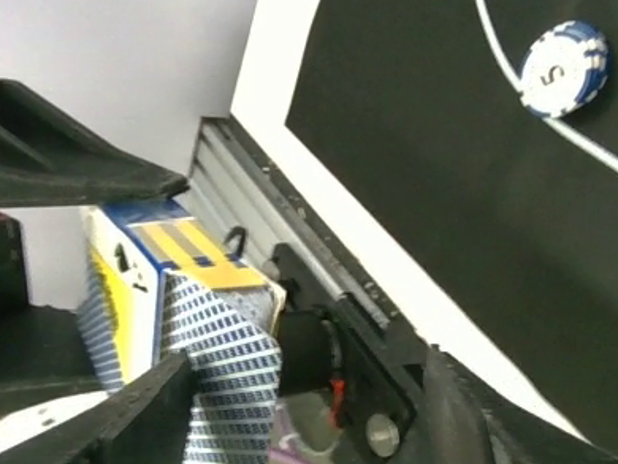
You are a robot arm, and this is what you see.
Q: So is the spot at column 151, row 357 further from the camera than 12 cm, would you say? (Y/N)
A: Y.
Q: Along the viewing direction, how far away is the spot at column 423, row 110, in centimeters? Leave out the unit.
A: 39.5
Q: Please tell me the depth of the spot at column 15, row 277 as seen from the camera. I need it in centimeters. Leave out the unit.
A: 24.1
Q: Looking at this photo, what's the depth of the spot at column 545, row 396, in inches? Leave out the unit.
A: 12.8
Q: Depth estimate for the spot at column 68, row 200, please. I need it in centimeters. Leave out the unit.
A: 18.8
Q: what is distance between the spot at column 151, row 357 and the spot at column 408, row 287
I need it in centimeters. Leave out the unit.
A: 27.2
